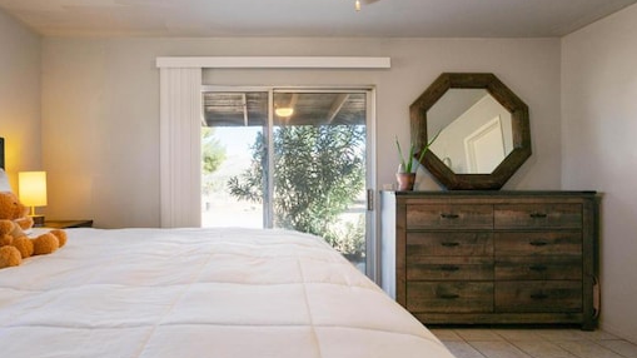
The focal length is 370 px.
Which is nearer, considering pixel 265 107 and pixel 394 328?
pixel 394 328

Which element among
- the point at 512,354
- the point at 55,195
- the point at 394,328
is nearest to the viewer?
the point at 394,328

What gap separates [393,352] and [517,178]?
3.25m

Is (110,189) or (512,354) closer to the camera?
(512,354)

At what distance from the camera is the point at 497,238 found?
9.78 ft

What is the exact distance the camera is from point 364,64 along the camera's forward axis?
328 cm

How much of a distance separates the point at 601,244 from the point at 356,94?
2301 millimetres

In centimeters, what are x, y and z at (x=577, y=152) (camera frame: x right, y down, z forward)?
(218, -23, 334)

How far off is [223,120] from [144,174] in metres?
0.85

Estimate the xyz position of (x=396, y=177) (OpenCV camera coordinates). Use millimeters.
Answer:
(681, -20, 3394)

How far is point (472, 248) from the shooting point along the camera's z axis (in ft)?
9.73

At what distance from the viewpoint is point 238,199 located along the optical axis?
340cm

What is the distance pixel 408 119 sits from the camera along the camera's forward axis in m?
3.40

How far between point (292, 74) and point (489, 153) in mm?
1885

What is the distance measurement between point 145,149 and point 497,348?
3.14 meters

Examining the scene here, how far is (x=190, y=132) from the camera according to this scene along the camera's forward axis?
3.18 meters

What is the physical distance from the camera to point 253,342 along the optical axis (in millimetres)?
704

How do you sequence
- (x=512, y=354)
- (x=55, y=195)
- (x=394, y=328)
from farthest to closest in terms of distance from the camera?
(x=55, y=195)
(x=512, y=354)
(x=394, y=328)

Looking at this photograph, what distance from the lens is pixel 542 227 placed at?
119 inches

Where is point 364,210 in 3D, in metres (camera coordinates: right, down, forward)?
(0.42, 0.29, 3.49)

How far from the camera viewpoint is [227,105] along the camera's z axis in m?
3.35

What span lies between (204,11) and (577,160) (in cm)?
329

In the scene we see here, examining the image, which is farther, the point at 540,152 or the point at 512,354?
the point at 540,152
